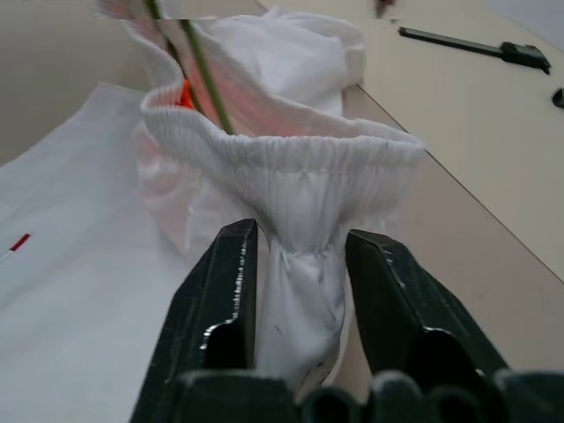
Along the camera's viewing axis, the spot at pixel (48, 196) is 9.8 in out.
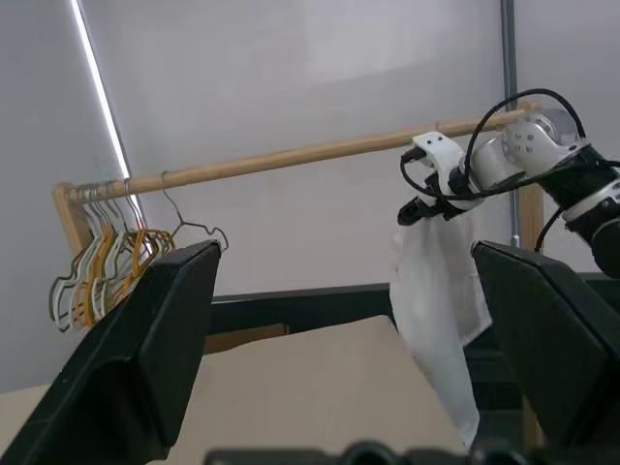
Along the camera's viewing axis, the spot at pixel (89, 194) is 24.5 in out.
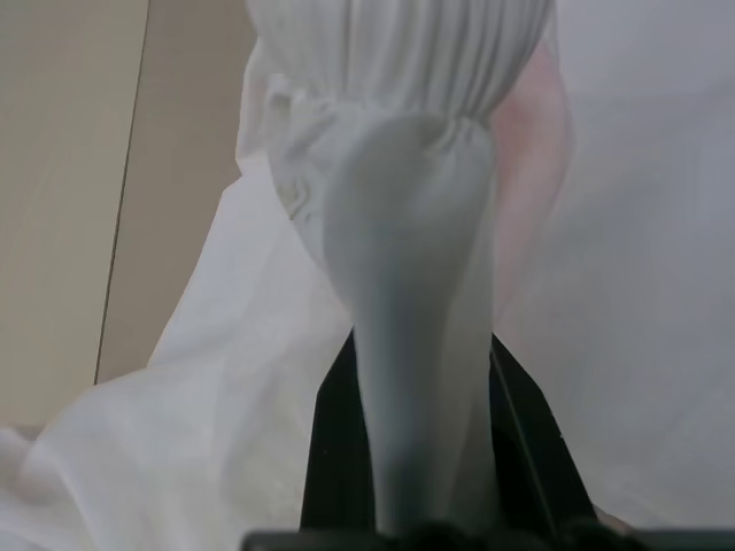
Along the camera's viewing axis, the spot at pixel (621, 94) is 6.8 in out.
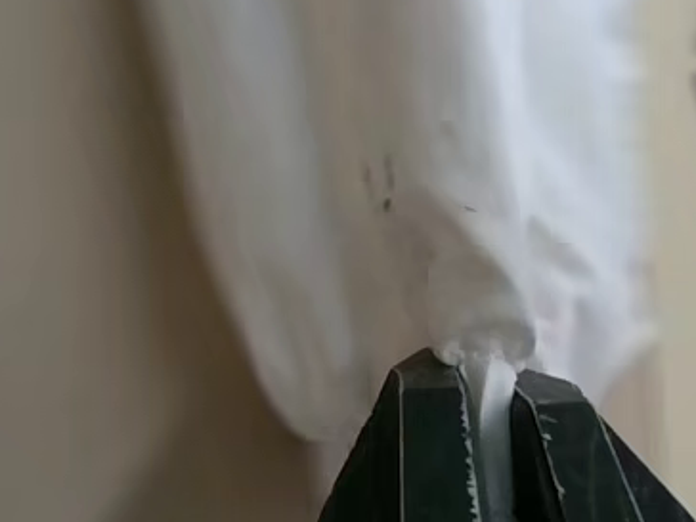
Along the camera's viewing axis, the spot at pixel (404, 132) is 3.4 in out.
